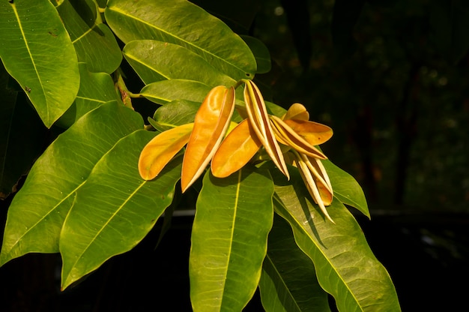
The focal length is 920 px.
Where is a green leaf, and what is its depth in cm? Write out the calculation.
Position in the image: (114, 208)
Endpoints: (61, 286), (153, 133)
Apparent size = √((153 - 61)² + (286 - 133)²) = 179 px
Real size ≈ 12.9 cm
Depth = focal length · real size / apparent size = 920 · 12.9 / 179 = 66.3 cm
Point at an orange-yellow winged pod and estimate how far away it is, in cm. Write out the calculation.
Position in the image: (207, 133)
Endpoints: (183, 191), (226, 88)
Apparent size = √((226 - 183)² + (191 - 88)²) = 112 px
Real size ≈ 8.1 cm
Depth = focal length · real size / apparent size = 920 · 8.1 / 112 = 66.5 cm
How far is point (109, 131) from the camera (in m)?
0.71
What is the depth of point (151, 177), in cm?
68.6
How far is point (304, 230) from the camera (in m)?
0.69
